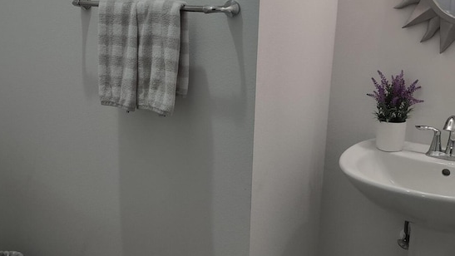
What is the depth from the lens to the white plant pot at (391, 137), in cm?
184.7
